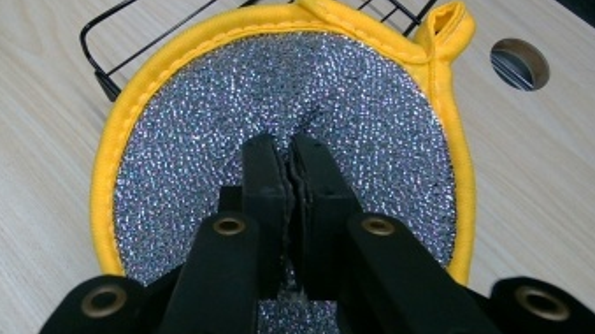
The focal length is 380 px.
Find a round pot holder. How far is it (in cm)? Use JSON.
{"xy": [281, 71], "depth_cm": 11.7}
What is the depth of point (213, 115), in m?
0.116
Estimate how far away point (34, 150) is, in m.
0.249
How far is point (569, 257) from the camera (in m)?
0.256
